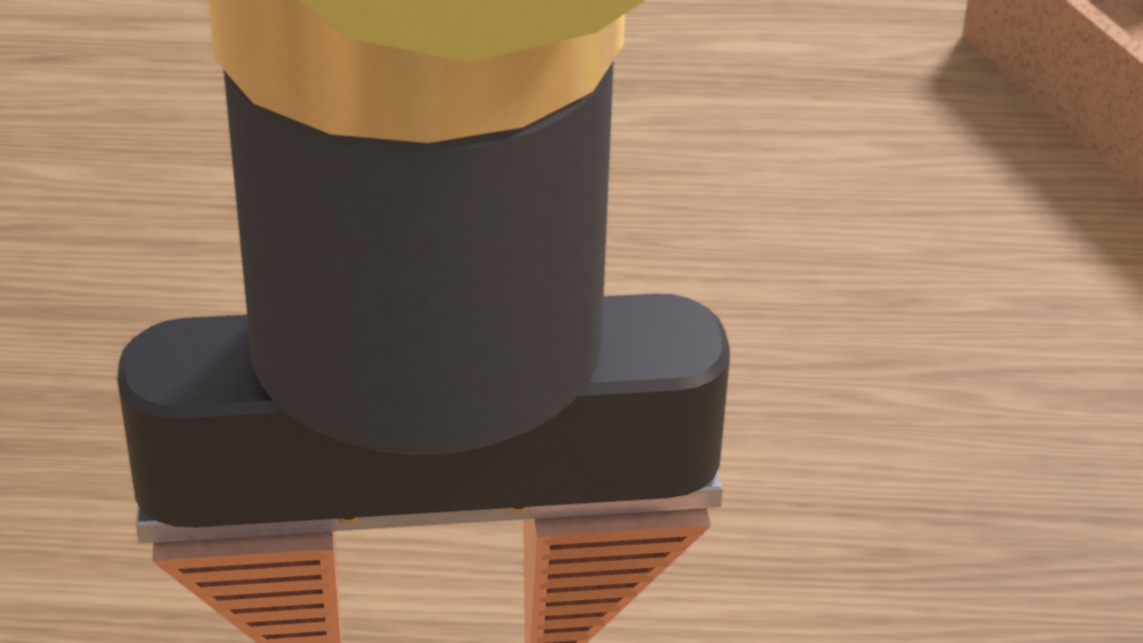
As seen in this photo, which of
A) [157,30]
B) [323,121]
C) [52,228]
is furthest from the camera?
[157,30]

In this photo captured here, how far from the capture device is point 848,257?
1.083m

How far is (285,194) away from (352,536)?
60.5cm

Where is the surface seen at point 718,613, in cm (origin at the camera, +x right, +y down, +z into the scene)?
(6.5, 12.8, 90.0)

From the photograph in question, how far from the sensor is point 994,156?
1.149m

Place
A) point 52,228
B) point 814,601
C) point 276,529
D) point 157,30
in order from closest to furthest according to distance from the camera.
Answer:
point 276,529 → point 814,601 → point 52,228 → point 157,30

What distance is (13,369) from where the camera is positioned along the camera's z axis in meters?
1.019

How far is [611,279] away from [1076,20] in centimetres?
30.1

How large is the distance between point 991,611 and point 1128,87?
345mm

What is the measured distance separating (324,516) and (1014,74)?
2.865 feet

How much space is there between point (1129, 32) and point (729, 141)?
0.269 metres

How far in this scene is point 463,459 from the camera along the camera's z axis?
39.9cm

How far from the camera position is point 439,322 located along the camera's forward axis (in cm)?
35.2

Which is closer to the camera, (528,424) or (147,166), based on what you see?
(528,424)

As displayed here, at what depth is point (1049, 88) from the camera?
1172 millimetres

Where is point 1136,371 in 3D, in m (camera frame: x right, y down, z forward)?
(0.280, 0.025, 1.017)

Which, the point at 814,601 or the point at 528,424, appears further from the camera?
the point at 814,601

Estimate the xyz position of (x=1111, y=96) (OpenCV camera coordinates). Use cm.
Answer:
(29.5, -12.3, 112.0)

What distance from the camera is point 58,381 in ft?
3.320

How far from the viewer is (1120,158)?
1.129m

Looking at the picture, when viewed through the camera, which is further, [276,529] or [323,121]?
[276,529]

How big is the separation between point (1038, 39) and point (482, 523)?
45.8 cm

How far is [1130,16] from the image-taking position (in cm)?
125.0
